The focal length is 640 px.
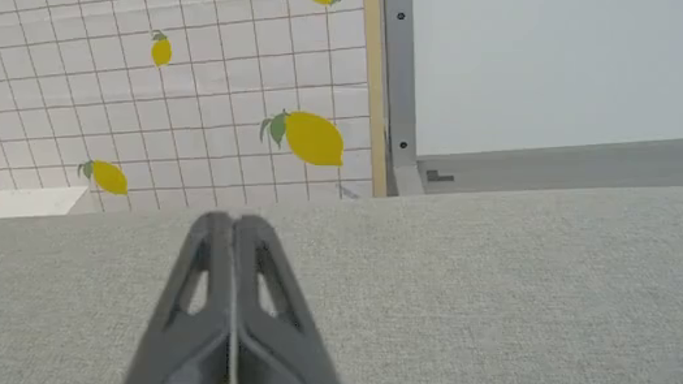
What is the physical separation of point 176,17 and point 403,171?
42.6 centimetres

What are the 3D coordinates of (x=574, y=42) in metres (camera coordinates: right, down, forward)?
(0.319, -0.210, 0.971)

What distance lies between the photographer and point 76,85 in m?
0.833

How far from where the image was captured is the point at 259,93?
82.9cm

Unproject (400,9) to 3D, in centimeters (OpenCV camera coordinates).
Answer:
(7.9, -25.4, 92.4)

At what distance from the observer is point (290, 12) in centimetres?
77.8

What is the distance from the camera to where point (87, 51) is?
80.8 cm

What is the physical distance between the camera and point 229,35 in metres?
0.794

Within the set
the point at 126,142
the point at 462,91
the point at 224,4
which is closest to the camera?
the point at 224,4

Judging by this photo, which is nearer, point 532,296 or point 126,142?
point 532,296

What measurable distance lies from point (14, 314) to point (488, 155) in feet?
2.761

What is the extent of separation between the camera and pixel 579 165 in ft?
3.458

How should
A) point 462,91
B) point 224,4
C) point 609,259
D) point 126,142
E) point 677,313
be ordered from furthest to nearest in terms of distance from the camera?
point 462,91, point 126,142, point 224,4, point 609,259, point 677,313

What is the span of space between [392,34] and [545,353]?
69.8 centimetres

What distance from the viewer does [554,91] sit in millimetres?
1005

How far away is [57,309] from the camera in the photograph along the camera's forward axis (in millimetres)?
329

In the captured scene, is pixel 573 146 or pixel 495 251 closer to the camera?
pixel 495 251

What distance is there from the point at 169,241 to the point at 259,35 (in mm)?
464

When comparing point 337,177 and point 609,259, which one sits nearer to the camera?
point 609,259

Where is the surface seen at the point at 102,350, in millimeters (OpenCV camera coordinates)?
(-115, 78, 299)

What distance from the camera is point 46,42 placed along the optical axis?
2.638 ft

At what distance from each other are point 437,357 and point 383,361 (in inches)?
0.93

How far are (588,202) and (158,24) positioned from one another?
1.872 ft
